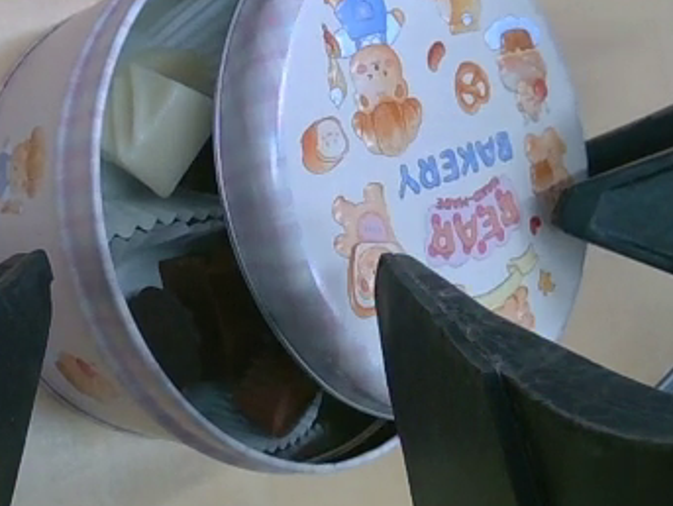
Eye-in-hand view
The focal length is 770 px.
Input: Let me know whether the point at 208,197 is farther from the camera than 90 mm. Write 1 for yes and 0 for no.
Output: 1
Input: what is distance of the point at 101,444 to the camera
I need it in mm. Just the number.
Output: 210
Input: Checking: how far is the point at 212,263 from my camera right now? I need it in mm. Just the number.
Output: 185
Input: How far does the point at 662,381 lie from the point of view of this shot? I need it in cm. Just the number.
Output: 45.7
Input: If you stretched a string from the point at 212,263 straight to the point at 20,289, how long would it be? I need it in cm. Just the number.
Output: 6.4
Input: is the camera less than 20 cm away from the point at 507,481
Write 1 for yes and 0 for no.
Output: 1
